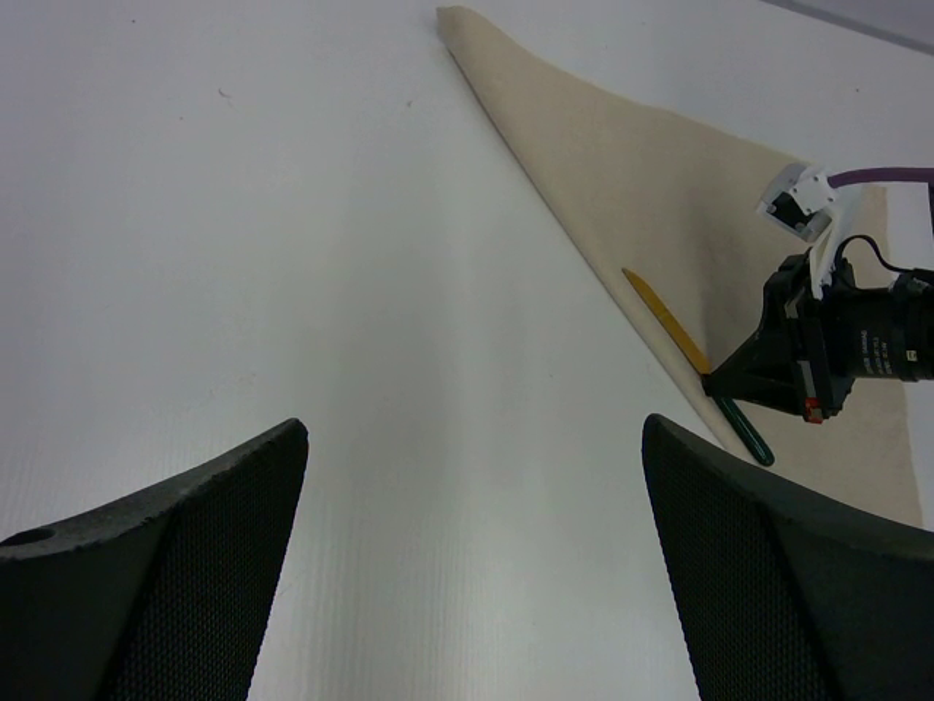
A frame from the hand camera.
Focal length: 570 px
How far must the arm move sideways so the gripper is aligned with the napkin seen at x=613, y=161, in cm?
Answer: 12.0 centimeters right
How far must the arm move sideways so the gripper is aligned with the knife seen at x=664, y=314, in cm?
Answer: 15.6 centimeters right
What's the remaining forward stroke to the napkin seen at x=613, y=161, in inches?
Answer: 13.9 inches
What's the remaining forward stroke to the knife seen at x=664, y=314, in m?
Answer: 0.239 meters
